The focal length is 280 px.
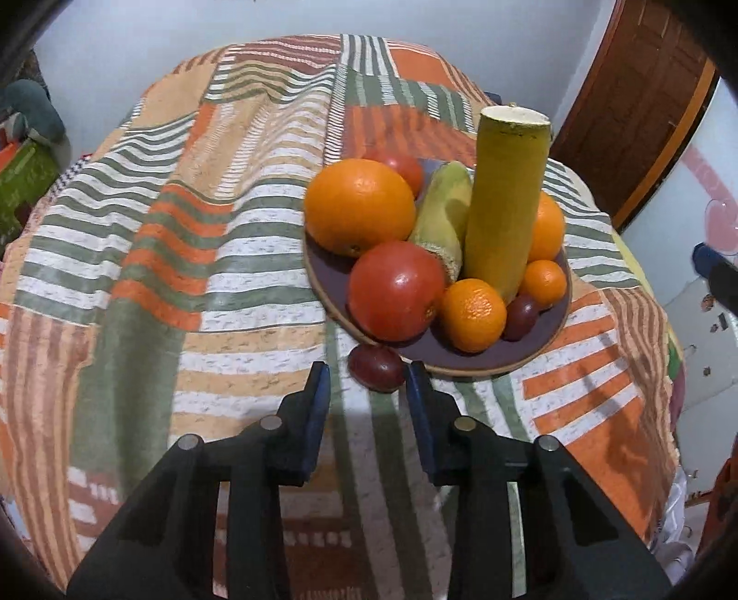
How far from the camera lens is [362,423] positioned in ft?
0.395

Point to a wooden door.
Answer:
[632, 106]

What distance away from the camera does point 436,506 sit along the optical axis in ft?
0.323

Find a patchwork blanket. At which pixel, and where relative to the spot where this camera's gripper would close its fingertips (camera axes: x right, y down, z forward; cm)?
(207, 240), offset (-11.5, -7.5, 4.4)

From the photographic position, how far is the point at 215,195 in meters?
0.198

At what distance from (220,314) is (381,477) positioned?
0.401ft

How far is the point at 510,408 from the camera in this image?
0.133m

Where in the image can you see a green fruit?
(442, 207)

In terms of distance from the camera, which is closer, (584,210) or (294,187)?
(294,187)

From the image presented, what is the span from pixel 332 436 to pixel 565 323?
152 millimetres

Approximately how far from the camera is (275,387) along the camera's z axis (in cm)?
13.1

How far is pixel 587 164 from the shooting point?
136.0cm

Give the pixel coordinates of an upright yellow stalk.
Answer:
[505,198]

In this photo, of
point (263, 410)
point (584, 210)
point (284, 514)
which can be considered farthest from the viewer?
point (584, 210)

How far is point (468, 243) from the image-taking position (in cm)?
14.5

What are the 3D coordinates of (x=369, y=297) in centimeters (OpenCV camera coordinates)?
(0.0, 0.0, 12.0)

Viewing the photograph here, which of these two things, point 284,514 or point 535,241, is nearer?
point 284,514

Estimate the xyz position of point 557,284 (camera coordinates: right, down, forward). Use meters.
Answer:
(0.114, -0.008, 0.147)

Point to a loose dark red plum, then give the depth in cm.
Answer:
[376,366], 12.1 cm

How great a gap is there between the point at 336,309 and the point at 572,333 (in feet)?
0.519

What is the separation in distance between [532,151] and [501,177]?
0.019 meters

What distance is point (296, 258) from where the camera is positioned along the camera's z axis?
6.63 inches

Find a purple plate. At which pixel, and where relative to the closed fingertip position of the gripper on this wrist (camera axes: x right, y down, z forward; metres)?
[479,357], offset (0.057, -0.004, 0.006)
